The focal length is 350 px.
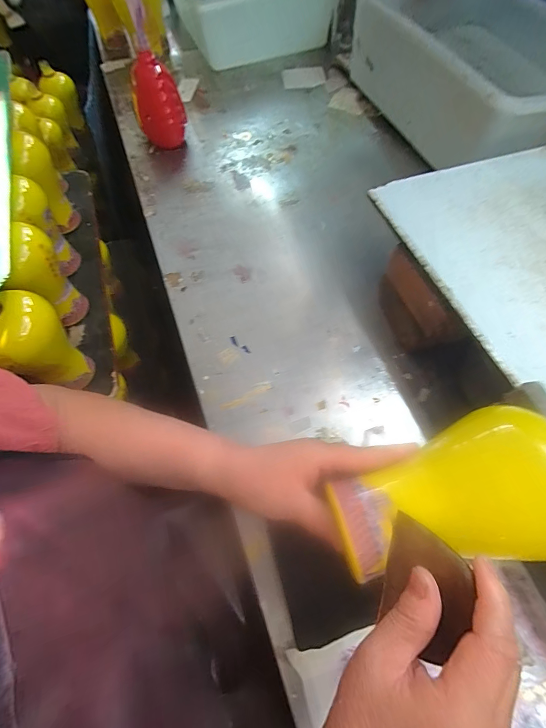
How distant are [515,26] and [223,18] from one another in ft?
1.990

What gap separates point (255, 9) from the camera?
761 mm

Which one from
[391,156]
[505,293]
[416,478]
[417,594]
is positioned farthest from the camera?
[391,156]

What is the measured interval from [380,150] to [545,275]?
18.19 inches

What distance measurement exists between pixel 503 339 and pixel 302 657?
36.7 cm

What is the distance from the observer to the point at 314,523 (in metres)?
0.258

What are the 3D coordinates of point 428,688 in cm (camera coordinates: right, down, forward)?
(7.8, 16.3, 17.5)

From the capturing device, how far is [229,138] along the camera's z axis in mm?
757

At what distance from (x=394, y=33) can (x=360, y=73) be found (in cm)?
11.1

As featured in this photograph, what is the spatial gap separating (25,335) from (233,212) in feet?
1.309

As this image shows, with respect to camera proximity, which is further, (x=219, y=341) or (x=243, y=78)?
(x=243, y=78)

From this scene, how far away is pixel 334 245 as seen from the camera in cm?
60.5

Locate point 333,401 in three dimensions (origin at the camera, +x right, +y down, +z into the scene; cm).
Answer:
(7.9, 4.9, 45.7)

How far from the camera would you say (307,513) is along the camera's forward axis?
10.33 inches

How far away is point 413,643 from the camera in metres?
0.193

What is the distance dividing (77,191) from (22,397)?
2.133 ft

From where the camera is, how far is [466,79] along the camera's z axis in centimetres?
50.9

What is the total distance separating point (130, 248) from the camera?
1030 millimetres

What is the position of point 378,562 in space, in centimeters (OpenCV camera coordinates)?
(6.9, 13.1, 23.0)

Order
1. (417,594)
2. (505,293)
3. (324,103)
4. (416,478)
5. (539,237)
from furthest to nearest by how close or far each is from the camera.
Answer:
(324,103), (539,237), (505,293), (416,478), (417,594)

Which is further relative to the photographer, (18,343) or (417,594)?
(18,343)

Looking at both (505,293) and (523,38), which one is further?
(523,38)

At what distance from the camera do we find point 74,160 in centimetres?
116.4
